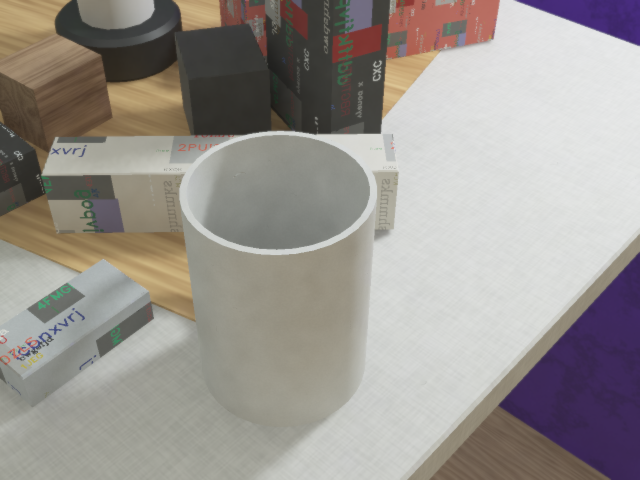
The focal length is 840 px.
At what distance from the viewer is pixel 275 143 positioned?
1.262ft

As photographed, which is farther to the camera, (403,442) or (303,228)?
(303,228)

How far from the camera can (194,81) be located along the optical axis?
514 millimetres

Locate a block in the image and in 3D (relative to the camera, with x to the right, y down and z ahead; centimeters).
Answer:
(223, 81), at (-6.0, -9.8, 52.0)

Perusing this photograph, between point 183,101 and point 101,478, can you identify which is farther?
point 183,101

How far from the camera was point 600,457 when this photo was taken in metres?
1.30

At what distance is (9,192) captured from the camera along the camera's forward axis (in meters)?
0.50

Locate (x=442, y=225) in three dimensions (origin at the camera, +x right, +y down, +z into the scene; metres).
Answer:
(0.074, -0.009, 0.506)

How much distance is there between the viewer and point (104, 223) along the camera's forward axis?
490 mm

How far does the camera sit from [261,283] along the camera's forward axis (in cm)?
33.3

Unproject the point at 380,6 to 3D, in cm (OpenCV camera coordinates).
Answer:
(3.5, -13.4, 47.9)

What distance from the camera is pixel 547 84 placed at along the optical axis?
2.057 ft

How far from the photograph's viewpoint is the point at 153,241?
1.609ft

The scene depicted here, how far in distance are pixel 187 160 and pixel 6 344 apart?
0.14m

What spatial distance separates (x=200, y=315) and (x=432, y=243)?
6.79 inches

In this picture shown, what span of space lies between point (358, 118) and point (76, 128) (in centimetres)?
19.2

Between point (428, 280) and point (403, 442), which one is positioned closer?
point (403, 442)

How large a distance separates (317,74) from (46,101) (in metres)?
0.17
